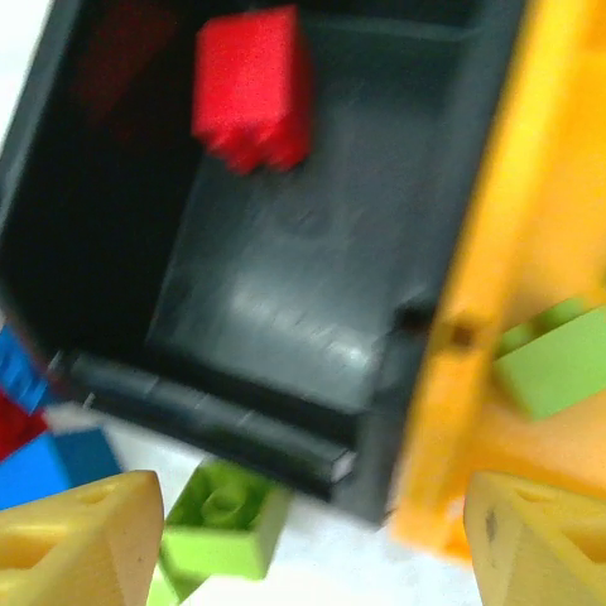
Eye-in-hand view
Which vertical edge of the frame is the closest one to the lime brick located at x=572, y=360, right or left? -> Right.
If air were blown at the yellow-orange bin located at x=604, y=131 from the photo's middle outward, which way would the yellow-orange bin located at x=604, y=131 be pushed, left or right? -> Right.
